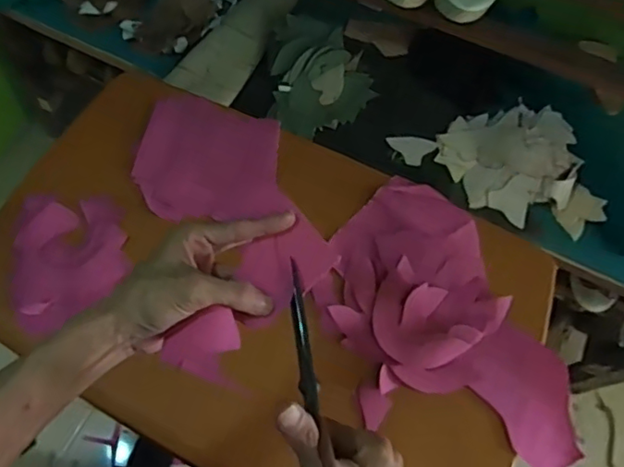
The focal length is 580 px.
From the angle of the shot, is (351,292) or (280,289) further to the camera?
(351,292)

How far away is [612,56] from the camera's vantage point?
1189 millimetres

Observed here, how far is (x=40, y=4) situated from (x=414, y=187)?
790 mm

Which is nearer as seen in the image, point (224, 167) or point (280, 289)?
point (280, 289)

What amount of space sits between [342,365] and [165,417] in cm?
23.5

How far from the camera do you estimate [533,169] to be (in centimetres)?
100.3

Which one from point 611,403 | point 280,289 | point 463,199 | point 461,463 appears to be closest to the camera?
point 280,289

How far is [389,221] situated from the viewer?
865mm

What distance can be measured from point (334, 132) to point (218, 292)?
65.3 cm

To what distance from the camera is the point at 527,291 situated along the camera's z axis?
0.898 metres

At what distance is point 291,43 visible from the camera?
3.272ft

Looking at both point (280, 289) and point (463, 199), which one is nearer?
point (280, 289)

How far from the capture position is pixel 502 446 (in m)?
0.765

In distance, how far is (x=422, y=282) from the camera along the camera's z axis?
82.7cm

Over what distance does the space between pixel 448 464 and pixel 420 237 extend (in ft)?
0.936

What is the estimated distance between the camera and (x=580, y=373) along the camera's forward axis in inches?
58.05

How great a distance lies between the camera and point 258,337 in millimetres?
752

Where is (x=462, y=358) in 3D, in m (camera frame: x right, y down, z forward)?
(0.183, 0.155, 0.809)

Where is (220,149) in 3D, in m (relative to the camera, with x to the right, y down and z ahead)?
(-0.147, -0.135, 0.895)

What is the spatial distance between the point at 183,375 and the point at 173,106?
422mm

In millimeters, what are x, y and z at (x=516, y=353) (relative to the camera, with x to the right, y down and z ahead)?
(252, 149, 822)

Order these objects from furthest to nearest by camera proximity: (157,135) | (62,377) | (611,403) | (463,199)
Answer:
(611,403) → (463,199) → (157,135) → (62,377)

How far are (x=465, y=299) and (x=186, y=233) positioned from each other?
0.496 metres
